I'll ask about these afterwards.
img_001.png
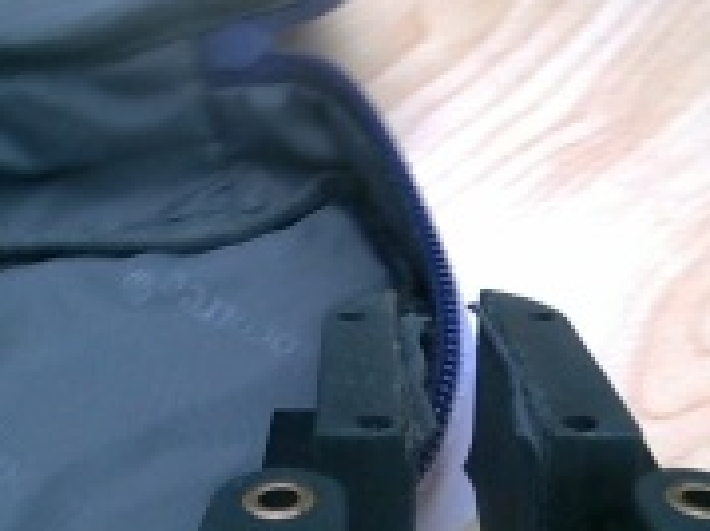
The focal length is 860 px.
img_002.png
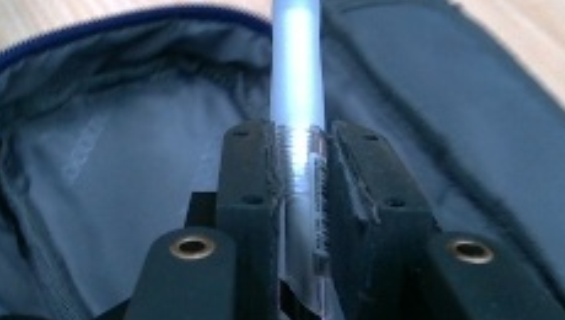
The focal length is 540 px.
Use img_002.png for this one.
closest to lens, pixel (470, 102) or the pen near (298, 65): The pen near (298, 65)
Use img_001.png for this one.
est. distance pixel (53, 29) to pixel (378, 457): 148 millimeters
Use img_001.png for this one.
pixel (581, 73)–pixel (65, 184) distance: 137 millimeters
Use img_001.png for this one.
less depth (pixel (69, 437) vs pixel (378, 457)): Pixel (378, 457)
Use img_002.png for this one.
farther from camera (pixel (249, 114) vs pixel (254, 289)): Pixel (249, 114)
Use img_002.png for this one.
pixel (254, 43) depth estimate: 196 millimeters
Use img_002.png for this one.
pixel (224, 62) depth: 201 millimeters
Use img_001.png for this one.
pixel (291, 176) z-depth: 210 millimeters
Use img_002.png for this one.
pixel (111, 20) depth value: 162 millimeters
